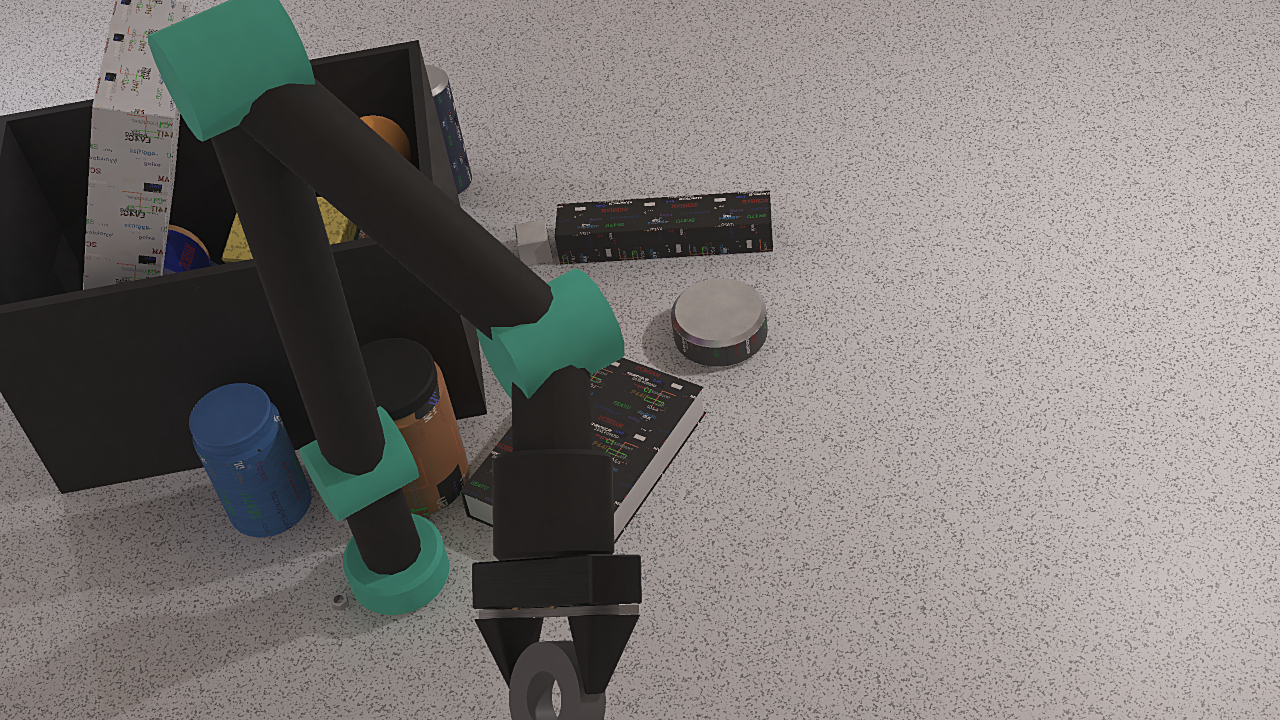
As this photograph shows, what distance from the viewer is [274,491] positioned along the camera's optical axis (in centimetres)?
133.3

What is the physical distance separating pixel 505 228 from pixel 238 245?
317 mm

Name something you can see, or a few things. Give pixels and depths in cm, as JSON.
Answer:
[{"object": "block", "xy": [533, 242], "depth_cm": 154.2}, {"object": "can", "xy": [719, 322], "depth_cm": 143.7}]

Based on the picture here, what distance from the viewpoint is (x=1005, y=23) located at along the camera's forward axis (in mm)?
1738

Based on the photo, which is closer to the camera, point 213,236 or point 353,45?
point 213,236

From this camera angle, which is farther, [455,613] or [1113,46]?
[1113,46]

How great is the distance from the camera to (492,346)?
97.0 cm

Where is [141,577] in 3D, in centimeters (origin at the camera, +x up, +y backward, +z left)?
(-18.2, -135.9, 41.6)

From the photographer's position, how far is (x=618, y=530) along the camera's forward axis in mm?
1332

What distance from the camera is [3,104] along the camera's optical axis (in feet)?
6.02

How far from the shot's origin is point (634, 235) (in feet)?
5.02

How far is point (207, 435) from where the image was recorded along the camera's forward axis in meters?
1.29

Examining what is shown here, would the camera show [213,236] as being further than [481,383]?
Yes

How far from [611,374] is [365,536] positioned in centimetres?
27.3

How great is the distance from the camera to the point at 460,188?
5.365 feet

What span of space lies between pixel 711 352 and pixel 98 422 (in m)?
0.53

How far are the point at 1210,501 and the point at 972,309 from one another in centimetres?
27.8

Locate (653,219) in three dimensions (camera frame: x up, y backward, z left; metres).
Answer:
(0.132, -1.533, -0.013)
